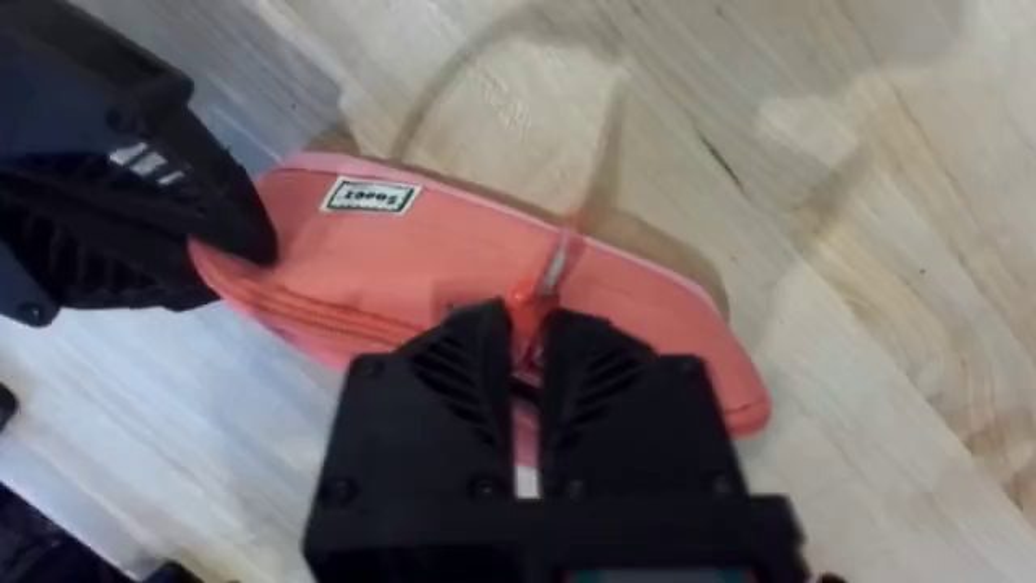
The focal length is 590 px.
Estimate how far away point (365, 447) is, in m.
0.117
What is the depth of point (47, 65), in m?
0.149
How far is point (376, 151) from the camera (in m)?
0.267
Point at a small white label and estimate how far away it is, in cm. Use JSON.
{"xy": [358, 195], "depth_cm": 23.8}
